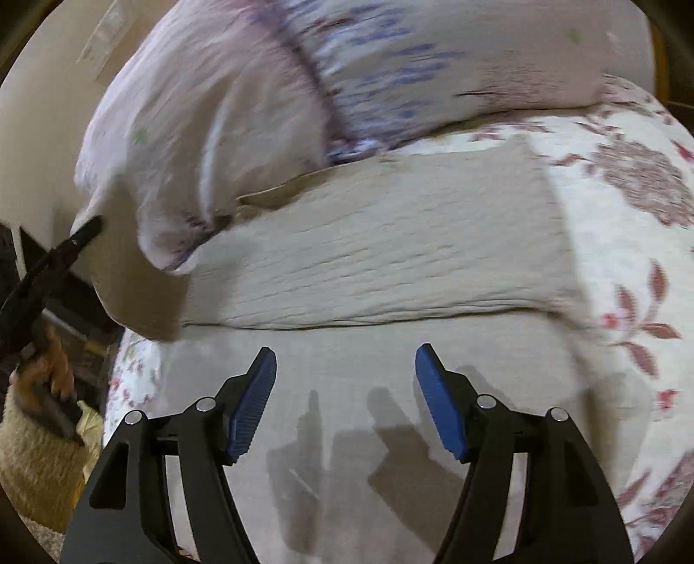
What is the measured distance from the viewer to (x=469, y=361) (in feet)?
0.44

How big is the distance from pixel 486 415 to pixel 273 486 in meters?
0.17

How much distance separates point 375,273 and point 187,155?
0.26m

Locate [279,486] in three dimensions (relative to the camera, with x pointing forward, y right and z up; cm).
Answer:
(15.2, -5.0, -14.8)

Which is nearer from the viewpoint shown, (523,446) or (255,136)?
(523,446)

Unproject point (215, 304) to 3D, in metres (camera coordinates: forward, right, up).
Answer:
(0.284, -0.153, -0.021)

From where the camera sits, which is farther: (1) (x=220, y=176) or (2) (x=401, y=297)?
(1) (x=220, y=176)

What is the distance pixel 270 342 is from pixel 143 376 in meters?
0.29

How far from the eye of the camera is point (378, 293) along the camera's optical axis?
185 millimetres

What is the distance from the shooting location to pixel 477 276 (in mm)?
152

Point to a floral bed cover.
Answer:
(629, 260)

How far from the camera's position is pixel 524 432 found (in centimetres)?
6.2

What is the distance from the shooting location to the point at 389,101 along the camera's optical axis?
0.22 m

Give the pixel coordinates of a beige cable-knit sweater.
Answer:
(391, 243)

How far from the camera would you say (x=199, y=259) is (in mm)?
349

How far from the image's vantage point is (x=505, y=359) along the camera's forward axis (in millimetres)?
124

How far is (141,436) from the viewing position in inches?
2.12

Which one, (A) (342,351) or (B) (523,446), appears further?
(A) (342,351)

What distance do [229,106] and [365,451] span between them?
333 millimetres
